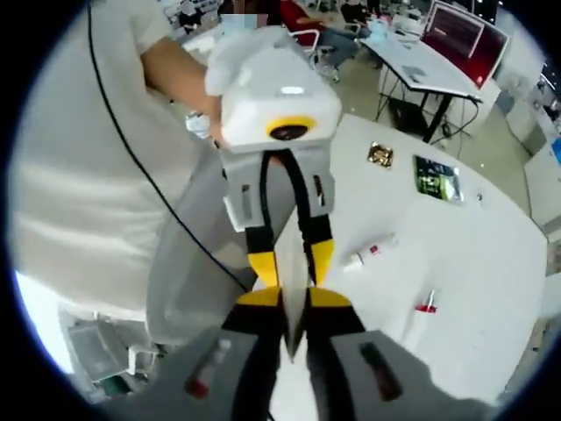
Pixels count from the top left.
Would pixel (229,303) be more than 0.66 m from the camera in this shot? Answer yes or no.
no
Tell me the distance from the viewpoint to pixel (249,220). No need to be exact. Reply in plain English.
Pixel (249,220) sits about 0.14 m away.
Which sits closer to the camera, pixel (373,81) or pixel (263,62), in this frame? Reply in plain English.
Pixel (263,62), it seems.
